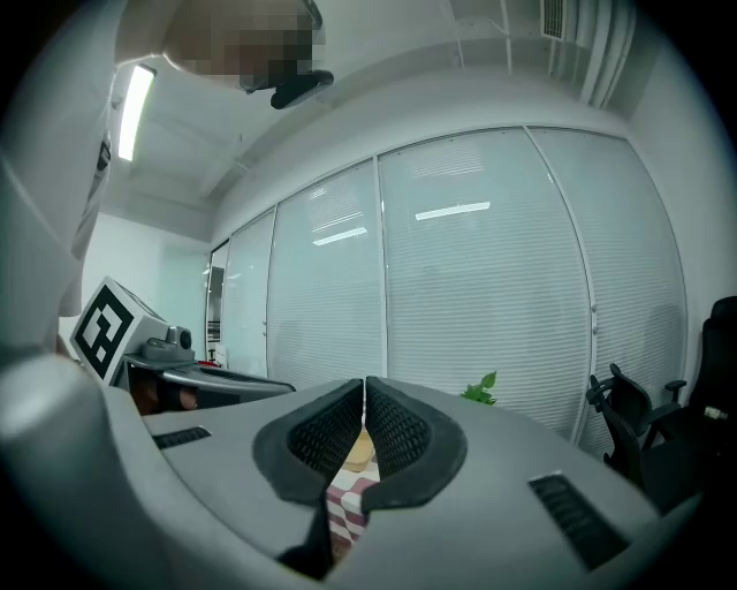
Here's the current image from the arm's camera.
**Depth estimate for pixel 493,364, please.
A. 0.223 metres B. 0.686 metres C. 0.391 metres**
B

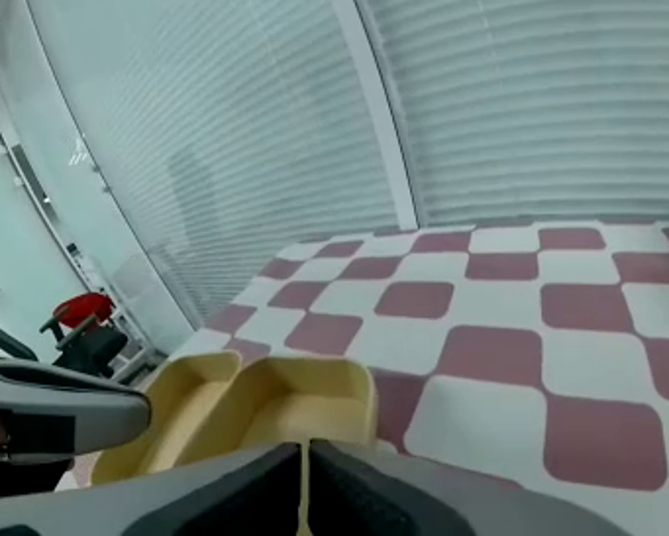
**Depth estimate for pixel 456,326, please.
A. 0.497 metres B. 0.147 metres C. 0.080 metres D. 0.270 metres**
D

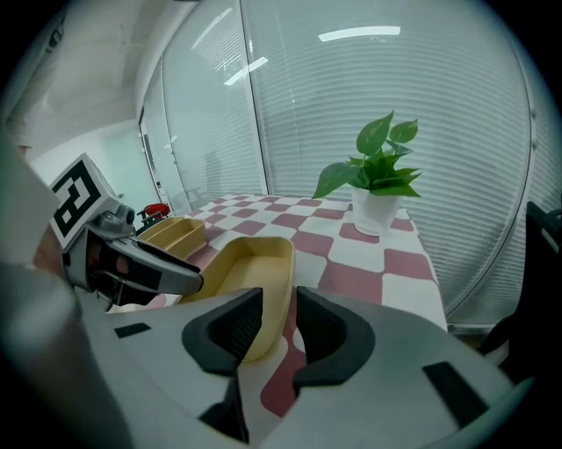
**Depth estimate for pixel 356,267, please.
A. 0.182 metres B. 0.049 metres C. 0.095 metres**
A

